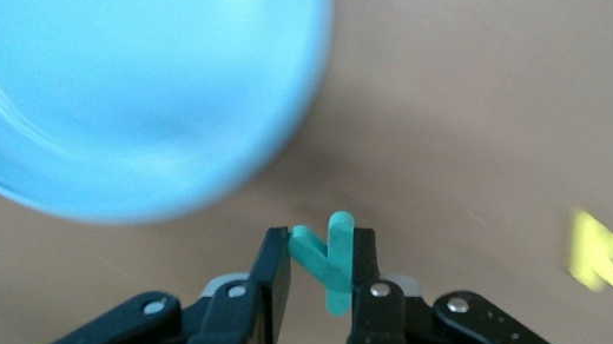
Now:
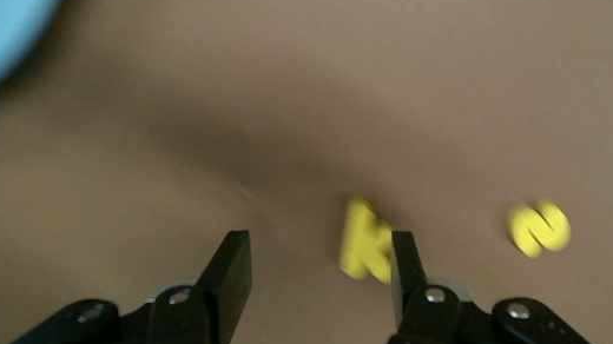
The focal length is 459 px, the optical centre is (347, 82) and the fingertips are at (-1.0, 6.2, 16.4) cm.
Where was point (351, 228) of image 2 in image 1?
[579, 239]
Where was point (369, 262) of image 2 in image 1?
[602, 270]
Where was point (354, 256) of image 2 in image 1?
[587, 266]
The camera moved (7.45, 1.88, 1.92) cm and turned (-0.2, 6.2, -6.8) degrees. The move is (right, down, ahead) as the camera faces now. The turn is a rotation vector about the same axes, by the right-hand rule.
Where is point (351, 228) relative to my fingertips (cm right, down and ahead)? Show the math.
Match in image 1: (579, 239)
Lens distortion: small
Without the rotation = (579, 239) rotated by (0.2, -6.2, 6.8) degrees = (501, 253)
Shift in x = 501 - 351 = 150 px
Pixels from centre = 501 - 347 = 154 px
Depth = (focal length × move right - pixels from centre × move ahead) / shift = (459 × 7.45 - 154 × 1.92) / 150 = (3419.55 - 295.68) / 150 = 3123.87 / 150 = 20.8 cm
Right of the camera = (x - centre x) × depth / focal length = (351 - 347) × 20.8 / 459 = 0.2 cm
Down from the camera = (y - centre y) × depth / focal length = (228 - 82) × 20.8 / 459 = 6.6 cm
Offset = (right, down, depth) - fingertips = (0.2, 6.6, 20.8) - (-1.0, 6.2, 16.4) = (1.2, 0.4, 4.4) cm
Between the fingers? no
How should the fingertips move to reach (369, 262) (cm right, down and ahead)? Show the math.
Match in image 1: (602, 270)
Lens distortion: small
Without the rotation = (602, 270) rotated by (0.2, -6.2, 6.8) degrees = (518, 284)
Shift in x = 518 - 369 = 149 px
Pixels from centre = 518 - 347 = 171 px
Depth = (focal length × move right - pixels from centre × move ahead) / shift = (459 × 7.45 - 171 × 1.92) / 149 = (3419.55 - 328.32) / 149 = 3091.23 / 149 = 20.7 cm
Right of the camera = (x - centre x) × depth / focal length = (369 - 347) × 20.7 / 459 = 1.0 cm
Down from the camera = (y - centre y) × depth / focal length = (262 - 82) × 20.7 / 459 = 8.1 cm
Offset = (right, down, depth) - fingertips = (1.0, 8.1, 20.7) - (-1.0, 6.2, 16.4) = (2.0, 1.9, 4.3) cm
Between the fingers? no
